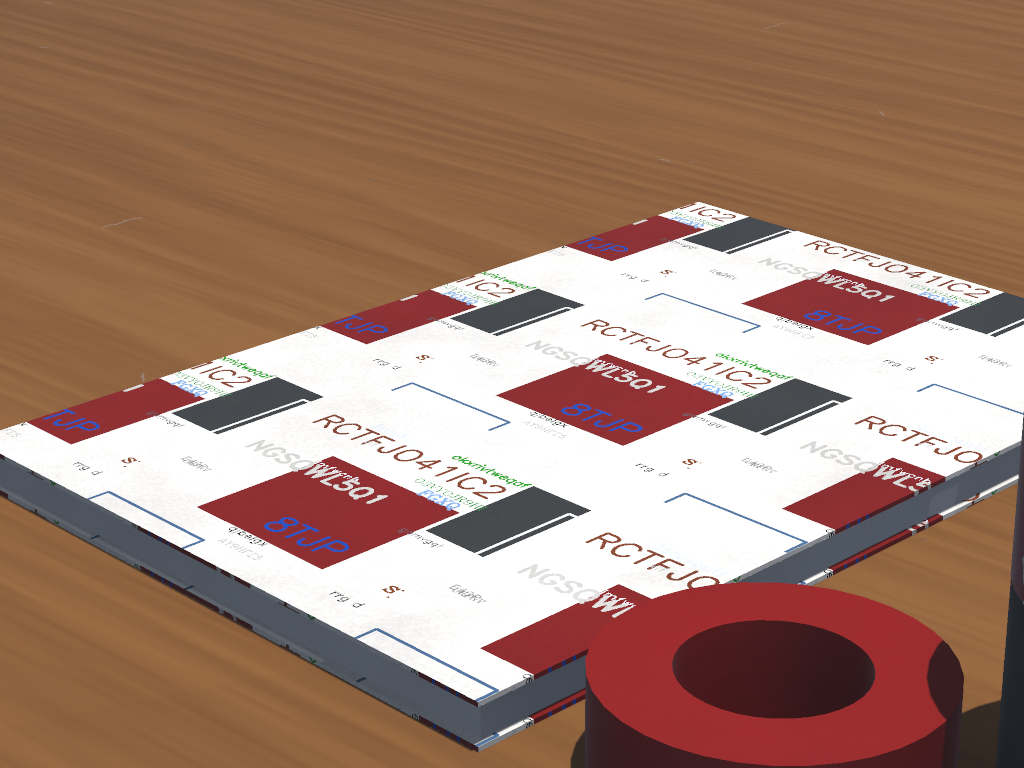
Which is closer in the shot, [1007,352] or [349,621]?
[349,621]

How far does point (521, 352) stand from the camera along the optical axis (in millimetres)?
539

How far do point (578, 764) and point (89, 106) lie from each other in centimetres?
41.4

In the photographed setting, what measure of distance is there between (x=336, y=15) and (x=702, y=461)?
0.419m

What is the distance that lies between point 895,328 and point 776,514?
0.104 metres

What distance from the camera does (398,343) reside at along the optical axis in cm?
54.4

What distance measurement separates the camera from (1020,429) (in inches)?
19.61

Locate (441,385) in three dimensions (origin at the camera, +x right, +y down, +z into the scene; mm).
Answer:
(-15, 0, 521)

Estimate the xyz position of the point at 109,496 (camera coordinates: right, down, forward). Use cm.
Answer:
(-7.7, 2.2, 47.0)

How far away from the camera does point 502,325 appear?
1.818ft

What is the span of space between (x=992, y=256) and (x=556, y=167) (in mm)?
135

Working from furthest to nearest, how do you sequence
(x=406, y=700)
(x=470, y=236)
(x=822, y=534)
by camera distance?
(x=470, y=236), (x=822, y=534), (x=406, y=700)

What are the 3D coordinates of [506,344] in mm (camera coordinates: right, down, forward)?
(-1, -9, 543)

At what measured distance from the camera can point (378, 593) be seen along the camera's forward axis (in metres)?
0.432

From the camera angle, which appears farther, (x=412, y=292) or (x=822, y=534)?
(x=412, y=292)

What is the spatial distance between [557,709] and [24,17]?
0.520 meters

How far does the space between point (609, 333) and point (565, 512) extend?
3.71 inches

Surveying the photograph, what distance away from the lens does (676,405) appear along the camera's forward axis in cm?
51.1

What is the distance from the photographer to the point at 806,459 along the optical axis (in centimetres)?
48.5

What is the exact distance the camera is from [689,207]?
632 mm

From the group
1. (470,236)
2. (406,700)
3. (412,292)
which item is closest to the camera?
(406,700)

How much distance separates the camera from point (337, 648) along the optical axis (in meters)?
0.425

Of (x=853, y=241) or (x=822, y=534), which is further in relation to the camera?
(x=853, y=241)
